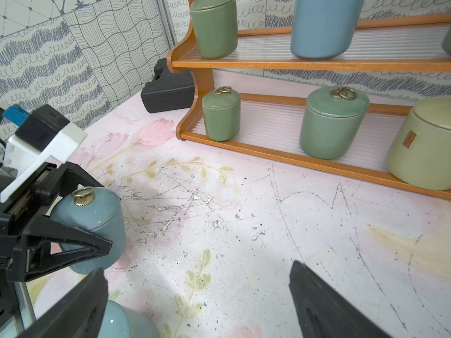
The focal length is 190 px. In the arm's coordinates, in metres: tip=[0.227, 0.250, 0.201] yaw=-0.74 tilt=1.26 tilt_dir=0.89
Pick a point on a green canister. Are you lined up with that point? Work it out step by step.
Green canister: pixel (221, 100)
Spot straight below the gripper: (228, 333)
Offset right in the image: about 0.029 m (measured in the arm's xy plane; from this camera angle, the point appears left of the landing spot)
Offset up in the image: about 0.300 m
Image right, in the arm's axes = (cos(yaw), sin(yaw)) = (cos(-0.74), sin(-0.74)) = (0.738, -0.674)
Image up, in the arm's axes = (-sin(yaw), cos(yaw)) = (0.674, 0.738)
Move = offset right * image right + offset up * image up = 0.029 * (0.738, -0.674) + 0.300 * (0.674, 0.738) = (0.224, 0.202) m
New position = tip + move = (0.227, 0.250) + (0.224, 0.202) = (0.451, 0.452) m
Length of the move = sqrt(0.224^2 + 0.202^2) = 0.302 m
Lined up (within 0.02 m)? 0.302 >= 0.02, so no
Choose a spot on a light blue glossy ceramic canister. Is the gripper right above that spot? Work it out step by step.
Light blue glossy ceramic canister: pixel (324, 19)
Spot straight below the gripper: (228, 333)
Offset right in the image: about 0.158 m
Offset up in the image: about 0.247 m
Image right, in the arm's axes = (cos(yaw), sin(yaw)) = (cos(-0.74), sin(-0.74)) = (0.738, -0.674)
Image up, in the arm's axes = (-sin(yaw), cos(yaw)) = (0.674, 0.738)
Move = offset right * image right + offset up * image up = 0.158 * (0.738, -0.674) + 0.247 * (0.674, 0.738) = (0.283, 0.076) m
New position = tip + move = (0.227, 0.250) + (0.283, 0.076) = (0.510, 0.326) m
Length of the move = sqrt(0.283^2 + 0.076^2) = 0.293 m
Lined up (within 0.02 m)? 0.293 >= 0.02, so no
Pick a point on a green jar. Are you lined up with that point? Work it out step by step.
Green jar: pixel (335, 108)
Spot straight below the gripper: (228, 333)
Offset right in the image: about 0.185 m
Offset up in the image: about 0.219 m
Image right, in the arm's axes = (cos(yaw), sin(yaw)) = (cos(-0.74), sin(-0.74)) = (0.738, -0.674)
Image up, in the arm's axes = (-sin(yaw), cos(yaw)) = (0.674, 0.738)
Move = offset right * image right + offset up * image up = 0.185 * (0.738, -0.674) + 0.219 * (0.674, 0.738) = (0.284, 0.037) m
New position = tip + move = (0.227, 0.250) + (0.284, 0.037) = (0.511, 0.287) m
Length of the move = sqrt(0.284^2 + 0.037^2) = 0.286 m
Lined up (within 0.02 m)? 0.286 >= 0.02, so no
